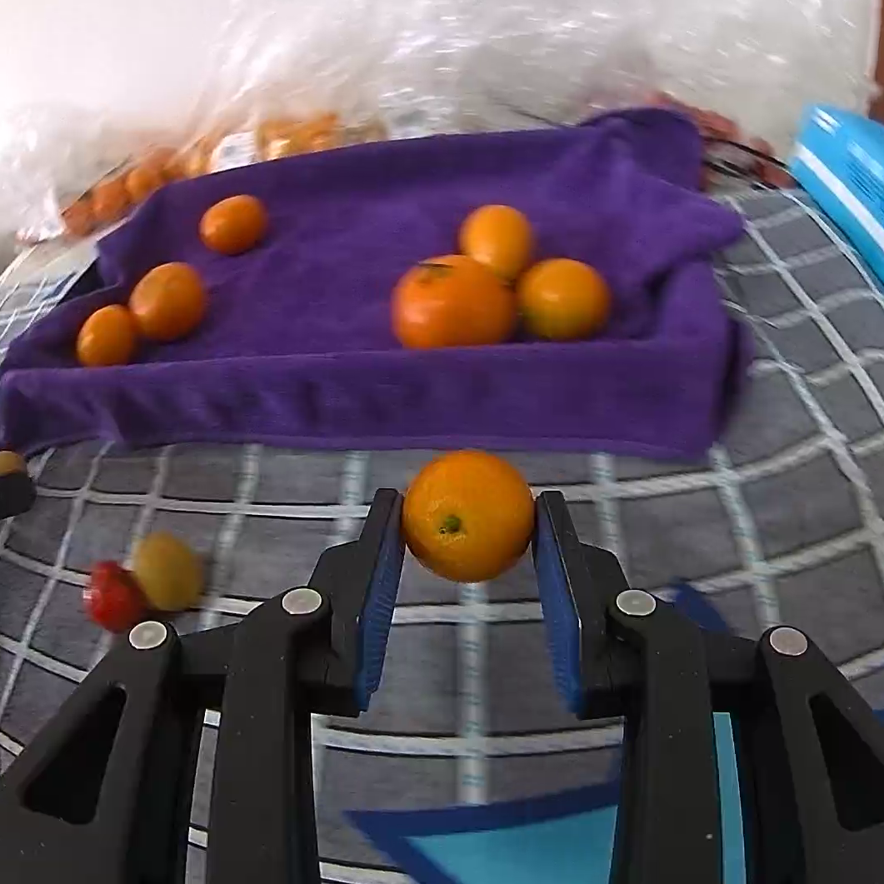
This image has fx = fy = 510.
**Question:** Which direction, right or left, in the image should the blue tissue pack be carried to place it onto the orange at x=470, y=505?
1) right
2) left
**Answer:** 2

**Question:** Reading across the image the way English is read, which one comes later, the blue tissue pack or the orange at x=470, y=505?
1) the orange
2) the blue tissue pack
**Answer:** 2

**Question:** If I tell someone to run a cable straight from the camera to one object, which needs less cable, the blue tissue pack or the orange at x=470, y=505?
1) the orange
2) the blue tissue pack
**Answer:** 1

